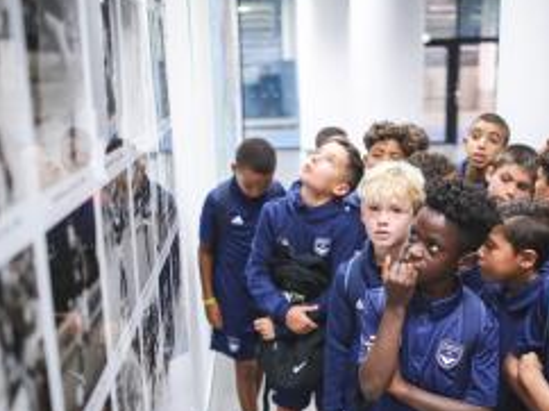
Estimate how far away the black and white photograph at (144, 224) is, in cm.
185.2
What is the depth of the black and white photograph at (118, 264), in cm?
147.4
